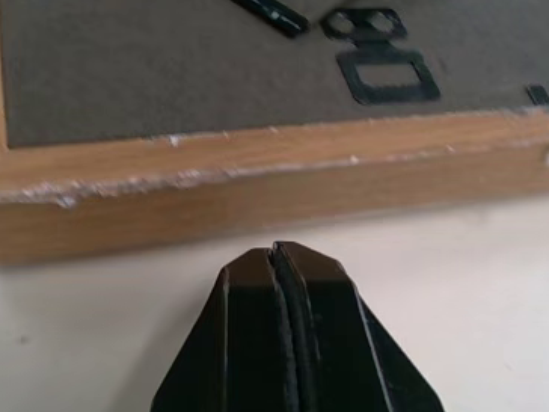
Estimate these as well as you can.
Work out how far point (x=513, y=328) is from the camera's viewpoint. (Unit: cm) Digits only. 12
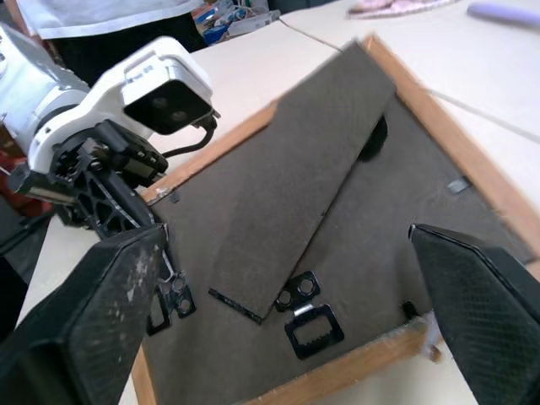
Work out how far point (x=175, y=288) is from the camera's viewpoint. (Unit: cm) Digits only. 14
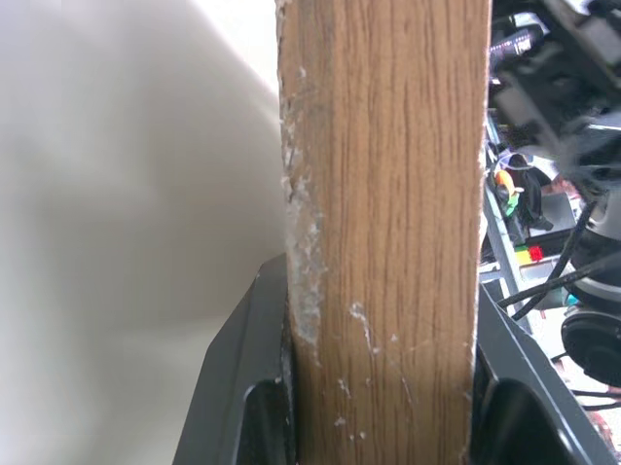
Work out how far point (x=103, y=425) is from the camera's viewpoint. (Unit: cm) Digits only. 9
